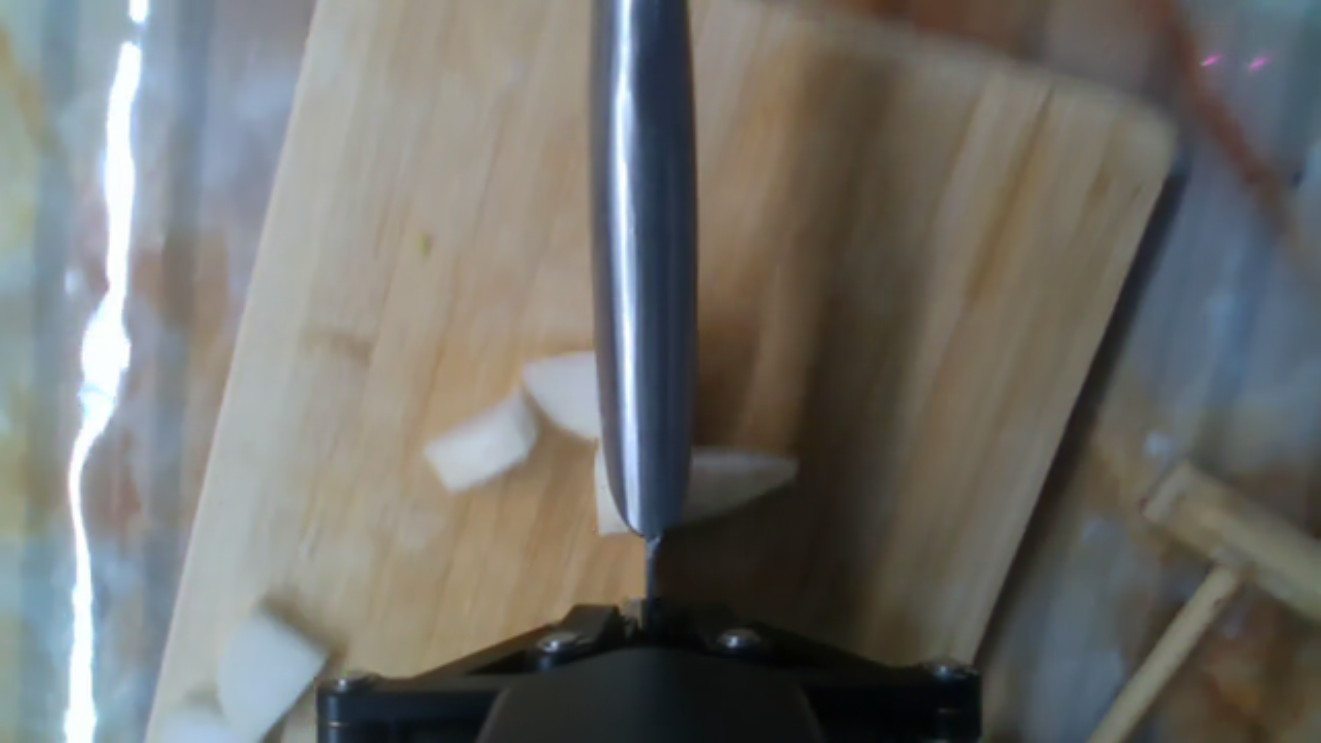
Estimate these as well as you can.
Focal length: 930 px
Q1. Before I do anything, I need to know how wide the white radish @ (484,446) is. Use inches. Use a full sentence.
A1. From the image, the width of the white radish @ (484,446) is estimated at 0.7in.

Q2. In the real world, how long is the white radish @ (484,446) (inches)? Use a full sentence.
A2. Based on the photo, the length of the white radish @ (484,446) is estimated at 1.2in.

